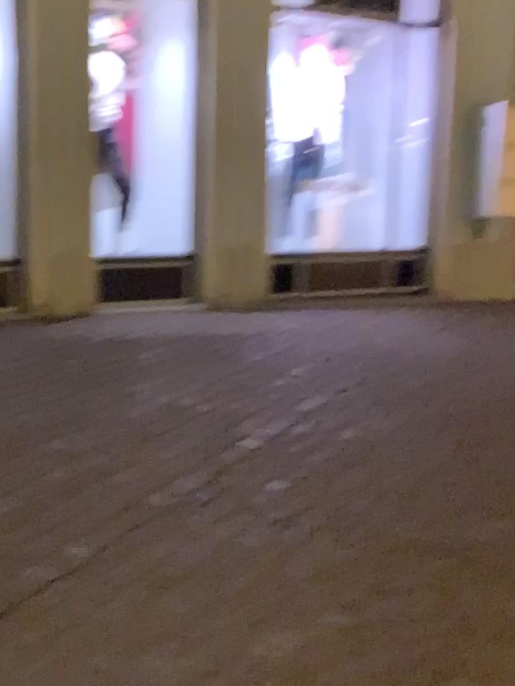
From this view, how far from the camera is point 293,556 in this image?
154 inches

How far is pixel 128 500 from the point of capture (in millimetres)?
4194

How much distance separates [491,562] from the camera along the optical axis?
4091 millimetres

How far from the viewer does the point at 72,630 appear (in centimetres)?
314

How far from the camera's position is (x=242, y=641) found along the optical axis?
10.6 ft
